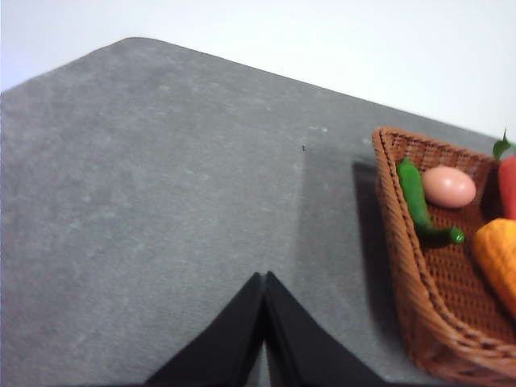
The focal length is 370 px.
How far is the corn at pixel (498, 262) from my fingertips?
27 cm
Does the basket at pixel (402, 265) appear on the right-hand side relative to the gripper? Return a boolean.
True
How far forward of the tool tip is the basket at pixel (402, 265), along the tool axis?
10 cm
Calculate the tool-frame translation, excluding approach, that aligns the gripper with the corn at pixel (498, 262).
19 cm to the right, 9 cm down
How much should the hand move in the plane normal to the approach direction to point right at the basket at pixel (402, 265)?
9 cm to the right, 6 cm down
